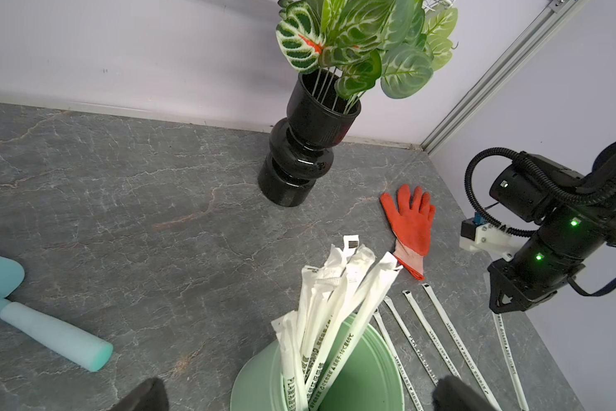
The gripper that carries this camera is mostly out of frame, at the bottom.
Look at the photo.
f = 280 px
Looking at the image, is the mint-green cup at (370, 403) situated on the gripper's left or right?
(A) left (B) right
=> B
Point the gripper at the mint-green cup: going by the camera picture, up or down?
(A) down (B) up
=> A
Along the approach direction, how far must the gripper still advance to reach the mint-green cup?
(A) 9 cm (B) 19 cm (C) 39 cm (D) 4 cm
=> A
